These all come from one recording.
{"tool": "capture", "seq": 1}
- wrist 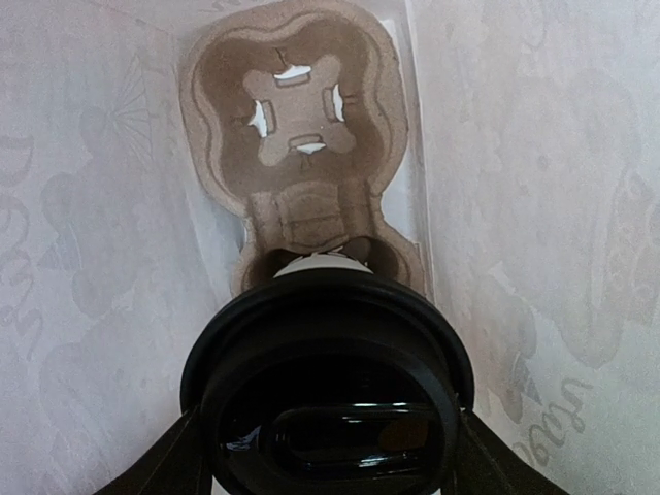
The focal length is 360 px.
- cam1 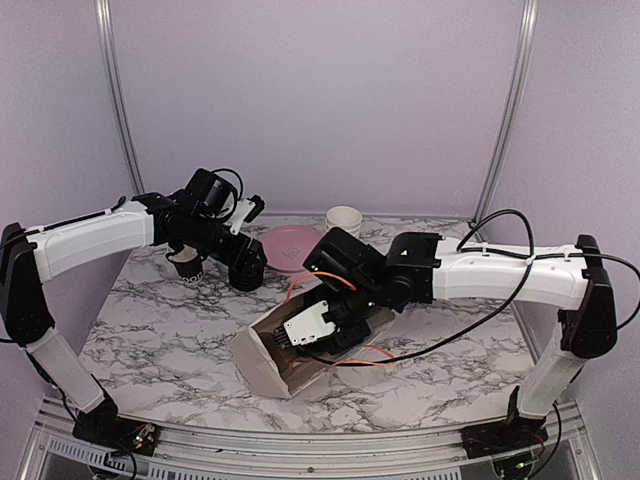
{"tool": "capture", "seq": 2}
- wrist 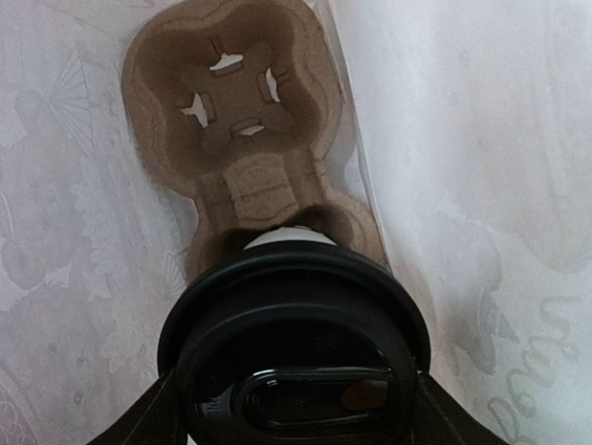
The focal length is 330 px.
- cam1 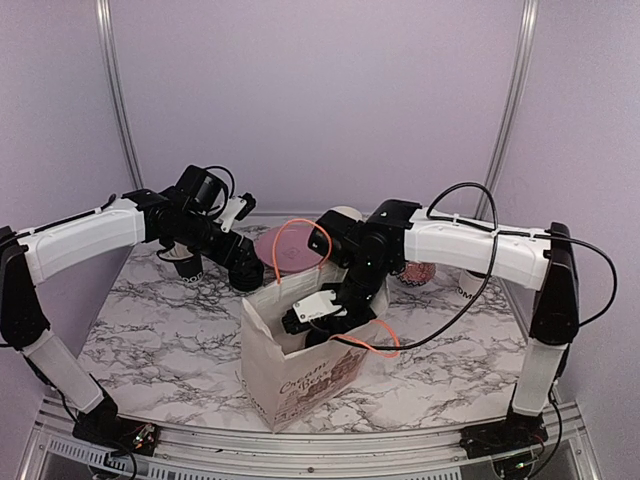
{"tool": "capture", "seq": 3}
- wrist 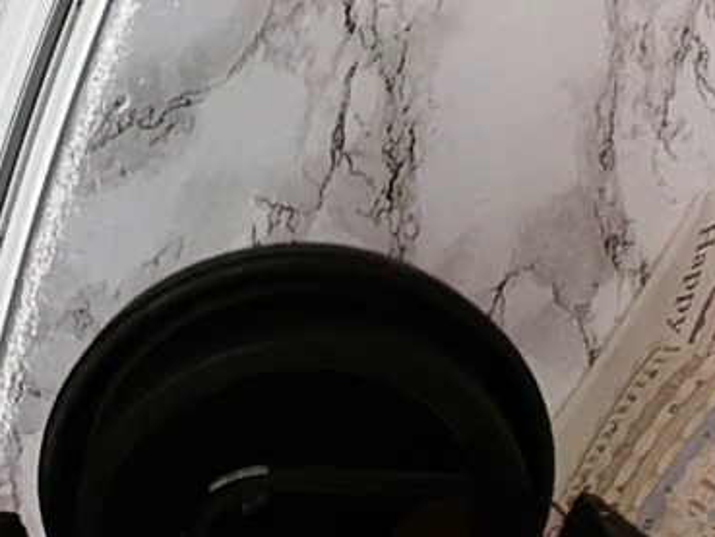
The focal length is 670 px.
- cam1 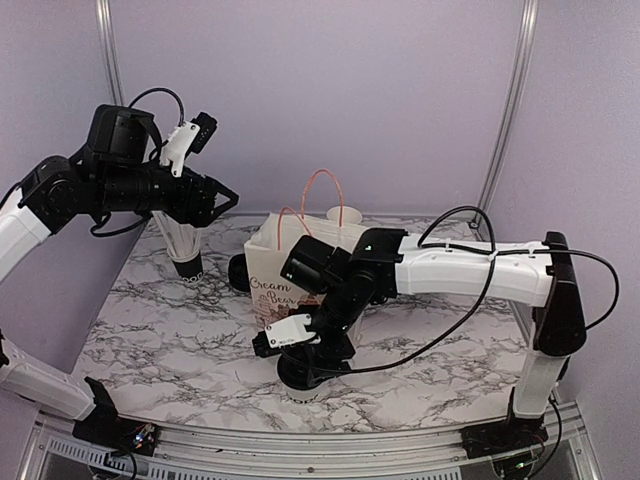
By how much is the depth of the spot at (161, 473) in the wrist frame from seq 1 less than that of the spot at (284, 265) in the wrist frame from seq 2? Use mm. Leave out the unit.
27
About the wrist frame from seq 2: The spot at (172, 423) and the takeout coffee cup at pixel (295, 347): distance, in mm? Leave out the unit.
41
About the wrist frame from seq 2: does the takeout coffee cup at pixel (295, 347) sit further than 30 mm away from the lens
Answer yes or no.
Yes
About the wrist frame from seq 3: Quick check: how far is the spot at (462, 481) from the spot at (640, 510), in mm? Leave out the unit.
98
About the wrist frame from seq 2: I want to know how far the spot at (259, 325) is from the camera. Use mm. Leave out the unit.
74
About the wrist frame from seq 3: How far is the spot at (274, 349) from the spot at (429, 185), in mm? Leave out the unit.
139
